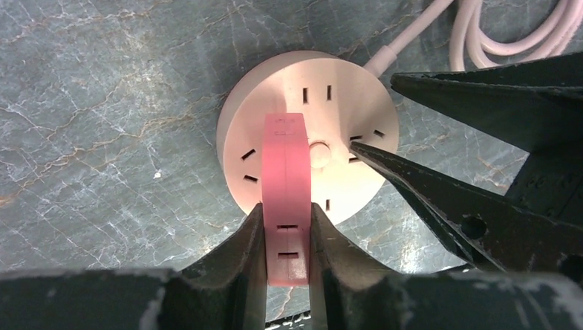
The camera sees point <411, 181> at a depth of 13.4 centimetres.
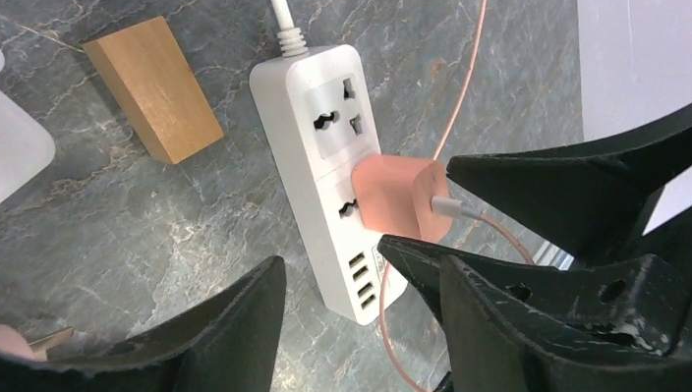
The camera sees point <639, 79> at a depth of 48.0 centimetres.
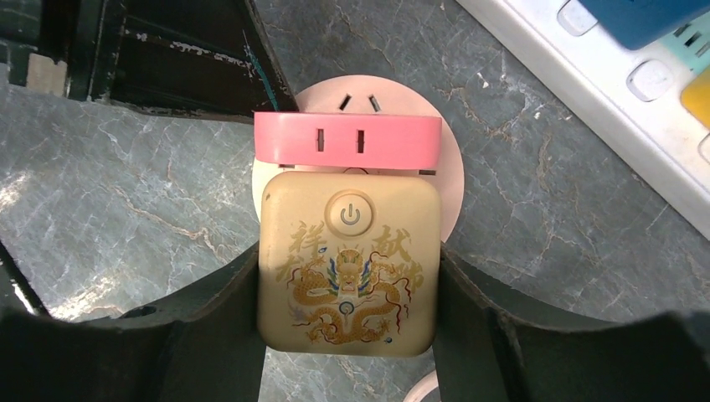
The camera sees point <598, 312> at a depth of 19.0 centimetres.
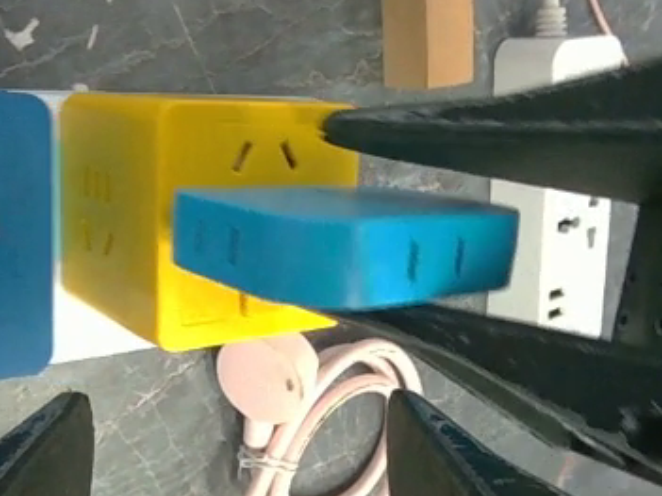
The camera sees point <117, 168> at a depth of 19.2 centimetres.
